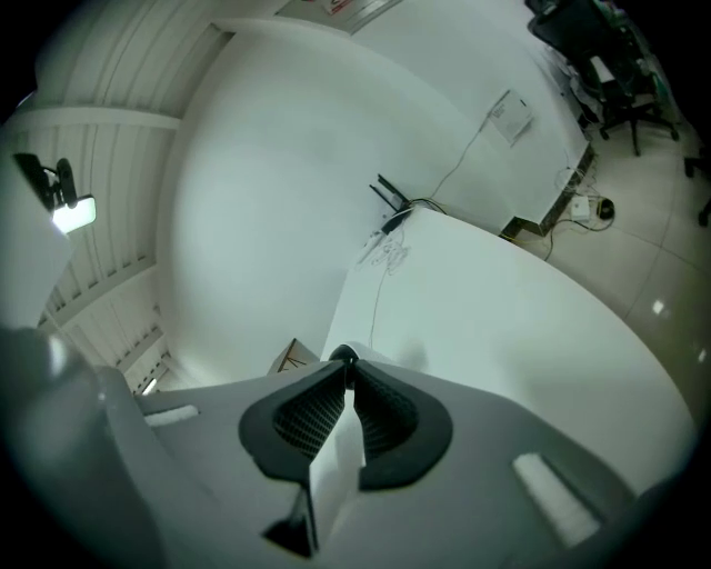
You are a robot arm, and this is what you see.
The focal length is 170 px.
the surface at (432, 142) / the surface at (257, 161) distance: 103.4 cm
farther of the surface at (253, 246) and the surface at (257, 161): the surface at (253, 246)
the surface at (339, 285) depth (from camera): 125.7 cm
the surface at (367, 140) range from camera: 78.4 cm
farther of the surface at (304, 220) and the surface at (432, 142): the surface at (304, 220)
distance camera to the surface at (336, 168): 87.6 cm
